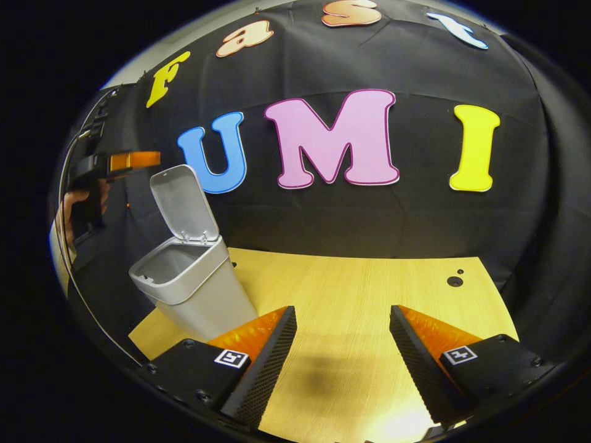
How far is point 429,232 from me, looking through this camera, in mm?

568 mm.

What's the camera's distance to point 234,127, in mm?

571 mm.

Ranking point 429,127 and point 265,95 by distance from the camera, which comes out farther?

Point 265,95.

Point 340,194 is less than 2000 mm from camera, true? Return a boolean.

True

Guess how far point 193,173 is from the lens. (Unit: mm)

349 mm.

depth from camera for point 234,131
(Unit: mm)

581 mm.

